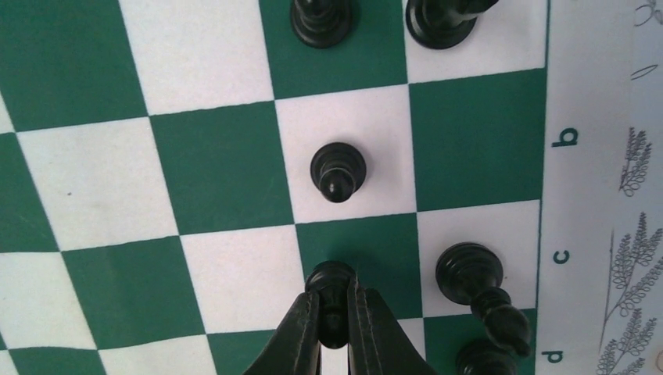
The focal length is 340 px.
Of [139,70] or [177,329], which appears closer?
[139,70]

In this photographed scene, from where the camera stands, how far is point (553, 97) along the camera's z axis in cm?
9.1

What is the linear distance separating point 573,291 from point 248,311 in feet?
0.348

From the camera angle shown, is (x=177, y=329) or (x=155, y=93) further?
(x=177, y=329)

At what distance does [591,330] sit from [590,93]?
7.7cm

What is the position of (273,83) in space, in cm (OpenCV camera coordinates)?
(-1.6, -2.9, 9.2)

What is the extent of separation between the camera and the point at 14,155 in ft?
0.328

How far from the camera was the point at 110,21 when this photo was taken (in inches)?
3.52

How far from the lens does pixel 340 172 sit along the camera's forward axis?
0.082 meters

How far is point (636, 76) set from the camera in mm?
90

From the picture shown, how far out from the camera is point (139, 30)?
90 millimetres

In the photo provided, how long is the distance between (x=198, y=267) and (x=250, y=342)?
3.2cm

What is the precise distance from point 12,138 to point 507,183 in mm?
147

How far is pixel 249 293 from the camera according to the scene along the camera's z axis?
4.34 inches

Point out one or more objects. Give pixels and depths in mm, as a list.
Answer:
- black pawn (331, 276): 97 mm
- board (220, 164): 99 mm

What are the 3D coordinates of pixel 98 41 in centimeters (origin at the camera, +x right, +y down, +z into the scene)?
(-6.4, -4.1, 9.1)

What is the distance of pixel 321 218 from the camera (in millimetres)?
102
